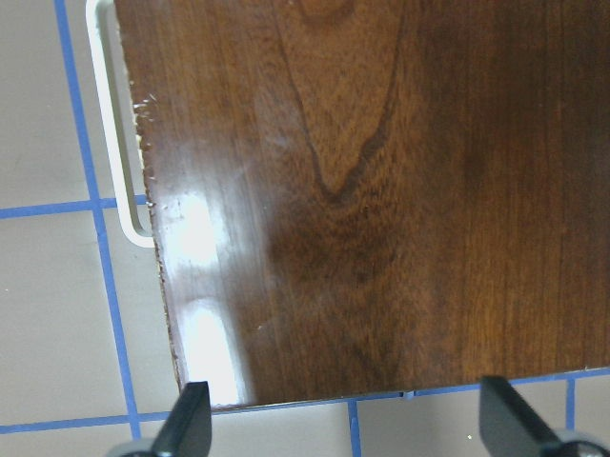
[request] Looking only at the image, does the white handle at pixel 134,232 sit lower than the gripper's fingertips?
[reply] No
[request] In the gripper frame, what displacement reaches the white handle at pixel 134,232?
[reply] Left by 5.0 in; up by 1.6 in; forward by 5.4 in
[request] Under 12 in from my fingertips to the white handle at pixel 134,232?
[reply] Yes
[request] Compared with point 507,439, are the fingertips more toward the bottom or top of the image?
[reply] Top
